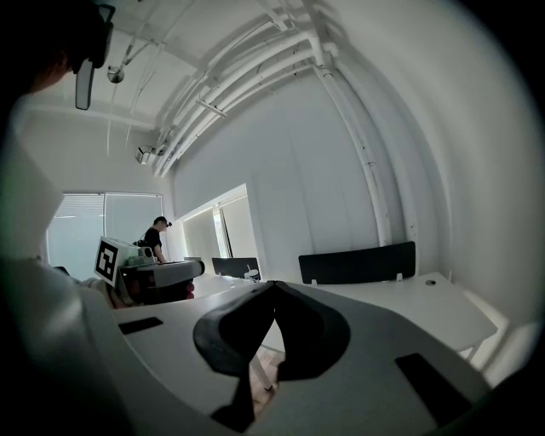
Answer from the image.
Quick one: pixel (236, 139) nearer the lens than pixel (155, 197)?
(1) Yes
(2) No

1

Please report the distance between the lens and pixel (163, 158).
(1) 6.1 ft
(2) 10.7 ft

1

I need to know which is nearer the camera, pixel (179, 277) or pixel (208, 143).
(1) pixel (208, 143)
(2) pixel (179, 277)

2

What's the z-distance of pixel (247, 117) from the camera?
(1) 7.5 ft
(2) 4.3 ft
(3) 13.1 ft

2

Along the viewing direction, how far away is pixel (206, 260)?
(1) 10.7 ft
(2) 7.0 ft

2

